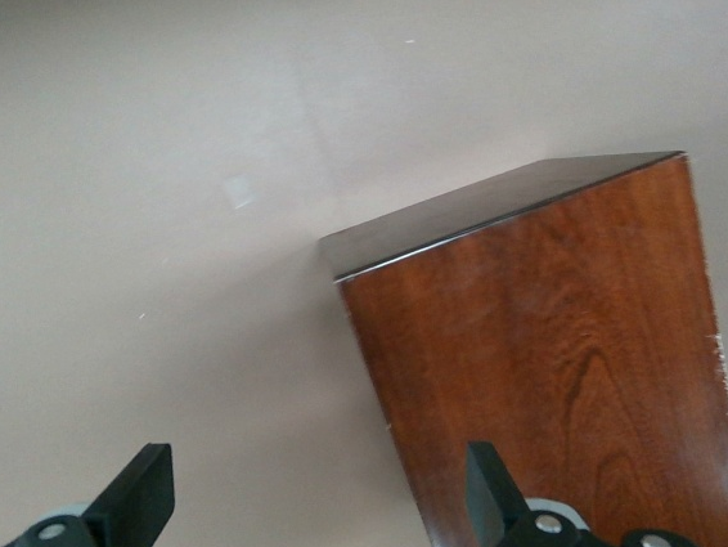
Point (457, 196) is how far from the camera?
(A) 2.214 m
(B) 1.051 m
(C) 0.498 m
(C) 0.498 m
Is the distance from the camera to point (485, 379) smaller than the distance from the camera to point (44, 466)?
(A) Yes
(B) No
(A) Yes
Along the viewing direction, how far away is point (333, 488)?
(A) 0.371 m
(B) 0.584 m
(B) 0.584 m
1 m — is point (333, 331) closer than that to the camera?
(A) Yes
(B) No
(A) Yes
